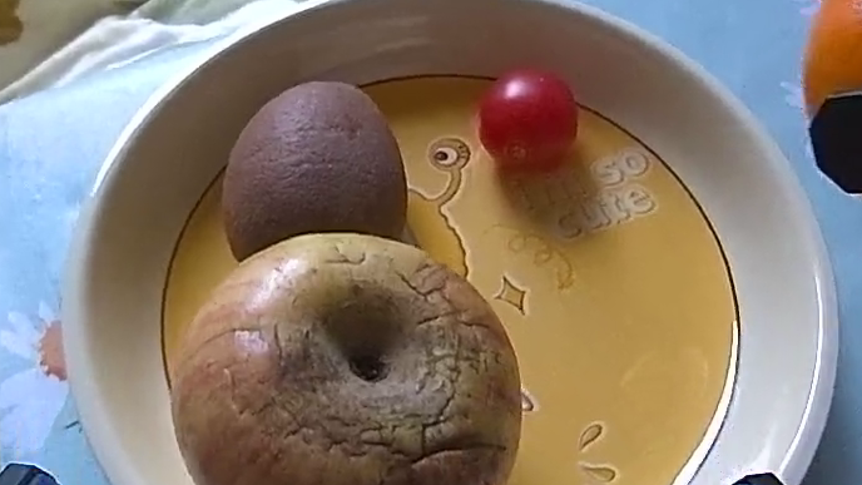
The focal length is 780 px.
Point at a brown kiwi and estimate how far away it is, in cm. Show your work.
Location: (316, 171)
Endpoints: (224, 177), (401, 155)
Apparent size = sqrt((401 - 224)**2 + (177 - 155)**2) = 178 px
Real size ~ 4.7 cm
Distance = focal length * real size / apparent size = 780 * 4.7 / 178 = 20.6 cm
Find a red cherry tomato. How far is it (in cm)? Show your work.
Location: (529, 120)
Endpoints: (528, 69), (528, 172)
Apparent size = 172 - 69 = 103 px
Real size ~ 3.1 cm
Distance = focal length * real size / apparent size = 780 * 3.1 / 103 = 23.5 cm
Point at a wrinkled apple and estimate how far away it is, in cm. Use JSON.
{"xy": [347, 405], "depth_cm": 13.2}
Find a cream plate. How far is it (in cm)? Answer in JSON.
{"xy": [789, 290], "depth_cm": 19.0}
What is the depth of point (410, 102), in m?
0.250
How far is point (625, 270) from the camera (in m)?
0.217
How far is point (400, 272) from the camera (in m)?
0.153
